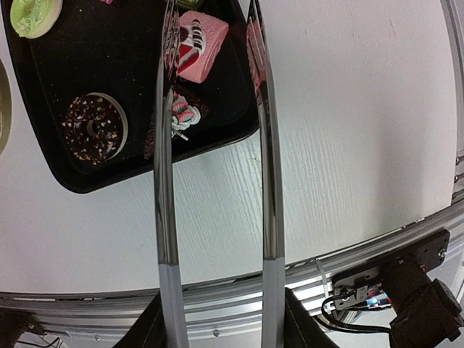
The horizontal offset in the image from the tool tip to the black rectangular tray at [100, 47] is 12.5 cm to the left.
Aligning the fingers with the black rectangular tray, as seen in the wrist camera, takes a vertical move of 11.1 cm up.
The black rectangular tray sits 20.6 cm from the camera.
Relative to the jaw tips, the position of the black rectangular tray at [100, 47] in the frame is higher.
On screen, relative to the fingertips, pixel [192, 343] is lower.
